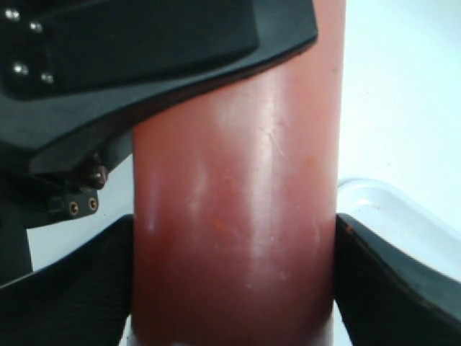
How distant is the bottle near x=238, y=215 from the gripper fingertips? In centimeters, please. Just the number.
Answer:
4.0
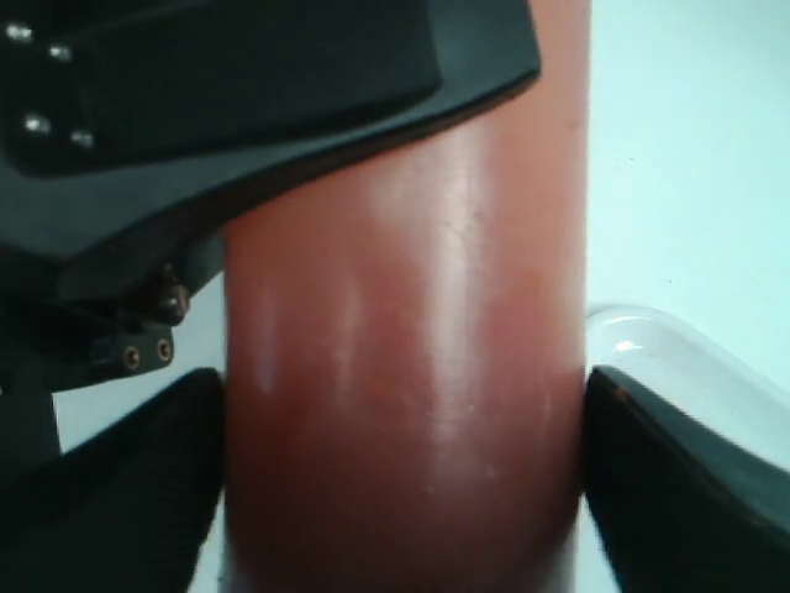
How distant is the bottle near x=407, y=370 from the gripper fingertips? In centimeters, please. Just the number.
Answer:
4.5
